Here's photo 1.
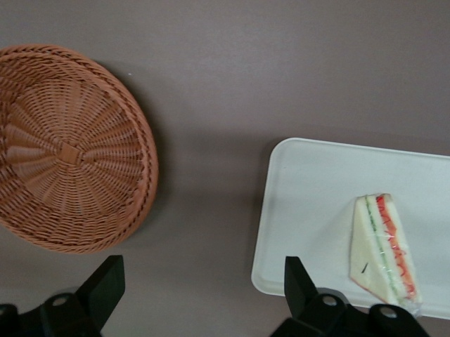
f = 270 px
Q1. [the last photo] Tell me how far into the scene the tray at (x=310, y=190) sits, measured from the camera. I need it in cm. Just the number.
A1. 40.9

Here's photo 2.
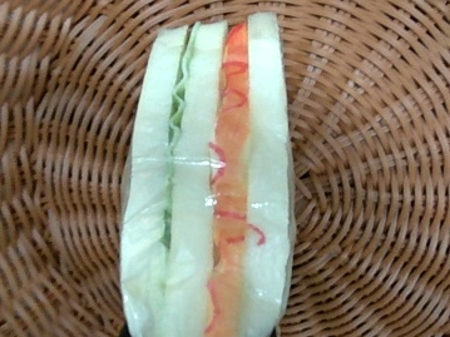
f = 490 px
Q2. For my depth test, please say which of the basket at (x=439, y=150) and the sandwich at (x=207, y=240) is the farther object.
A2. basket

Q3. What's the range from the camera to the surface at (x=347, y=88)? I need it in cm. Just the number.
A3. 20.2

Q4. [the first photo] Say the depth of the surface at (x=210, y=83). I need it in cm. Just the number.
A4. 37.9

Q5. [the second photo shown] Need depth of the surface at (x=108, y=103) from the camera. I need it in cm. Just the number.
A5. 21.7

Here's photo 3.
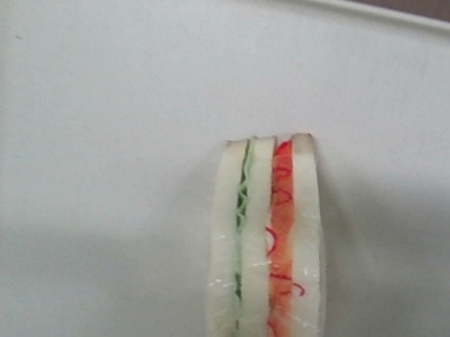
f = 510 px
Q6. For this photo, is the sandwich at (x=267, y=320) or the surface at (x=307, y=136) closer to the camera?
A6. sandwich at (x=267, y=320)

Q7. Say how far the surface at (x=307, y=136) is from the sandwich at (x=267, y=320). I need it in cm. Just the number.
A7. 10.3

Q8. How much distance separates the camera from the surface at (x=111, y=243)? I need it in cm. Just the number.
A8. 29.6

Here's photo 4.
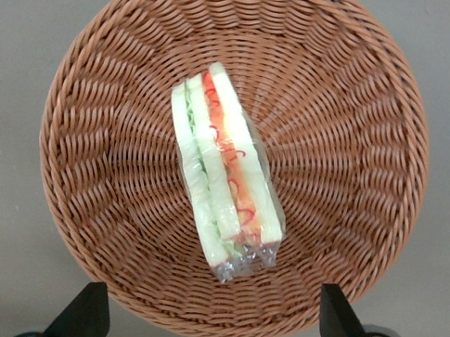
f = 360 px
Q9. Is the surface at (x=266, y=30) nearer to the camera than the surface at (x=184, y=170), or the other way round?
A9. surface at (x=184, y=170)

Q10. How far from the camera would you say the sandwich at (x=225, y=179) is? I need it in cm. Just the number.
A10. 21.8

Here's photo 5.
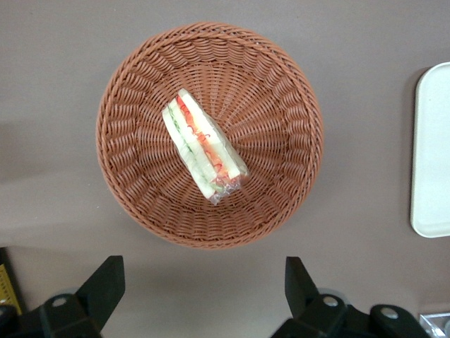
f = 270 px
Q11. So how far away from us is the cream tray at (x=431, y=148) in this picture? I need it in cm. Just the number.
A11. 40.5

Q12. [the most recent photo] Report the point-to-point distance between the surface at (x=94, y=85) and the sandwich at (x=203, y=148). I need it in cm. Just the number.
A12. 20.3

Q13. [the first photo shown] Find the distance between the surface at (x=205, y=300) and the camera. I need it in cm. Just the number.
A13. 48.2

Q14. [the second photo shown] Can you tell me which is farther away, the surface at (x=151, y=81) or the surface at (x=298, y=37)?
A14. surface at (x=298, y=37)

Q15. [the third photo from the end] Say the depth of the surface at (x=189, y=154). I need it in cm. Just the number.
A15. 28.0

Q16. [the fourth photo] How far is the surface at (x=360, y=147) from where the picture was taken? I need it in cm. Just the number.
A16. 30.3

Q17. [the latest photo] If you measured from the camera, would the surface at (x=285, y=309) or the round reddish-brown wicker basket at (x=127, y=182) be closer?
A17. round reddish-brown wicker basket at (x=127, y=182)

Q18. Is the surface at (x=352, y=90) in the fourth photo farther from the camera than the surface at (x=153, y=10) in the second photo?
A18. Yes

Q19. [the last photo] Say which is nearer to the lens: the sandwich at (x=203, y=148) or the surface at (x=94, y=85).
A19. sandwich at (x=203, y=148)

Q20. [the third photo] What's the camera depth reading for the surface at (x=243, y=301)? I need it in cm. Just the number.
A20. 20.7

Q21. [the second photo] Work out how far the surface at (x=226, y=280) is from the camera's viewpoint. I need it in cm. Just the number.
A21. 13.2

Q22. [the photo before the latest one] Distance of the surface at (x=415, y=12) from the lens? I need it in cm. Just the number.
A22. 29.2

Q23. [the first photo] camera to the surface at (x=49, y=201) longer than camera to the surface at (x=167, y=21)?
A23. Yes

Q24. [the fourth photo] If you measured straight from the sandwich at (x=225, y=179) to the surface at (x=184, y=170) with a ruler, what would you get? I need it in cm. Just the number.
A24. 3.3

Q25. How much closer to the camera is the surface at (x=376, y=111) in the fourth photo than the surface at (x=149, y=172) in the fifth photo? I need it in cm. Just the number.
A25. 13.0

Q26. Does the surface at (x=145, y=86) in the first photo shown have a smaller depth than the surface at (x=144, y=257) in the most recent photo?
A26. Yes

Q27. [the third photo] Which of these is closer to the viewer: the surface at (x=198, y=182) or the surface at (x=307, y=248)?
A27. surface at (x=307, y=248)

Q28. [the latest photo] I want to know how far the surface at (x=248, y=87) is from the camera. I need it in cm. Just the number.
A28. 37.1

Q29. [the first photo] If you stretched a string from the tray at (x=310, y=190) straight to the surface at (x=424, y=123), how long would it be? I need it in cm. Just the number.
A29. 17.7

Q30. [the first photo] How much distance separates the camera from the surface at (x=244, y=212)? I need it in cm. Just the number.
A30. 42.9

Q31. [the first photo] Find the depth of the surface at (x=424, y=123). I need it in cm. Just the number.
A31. 37.1

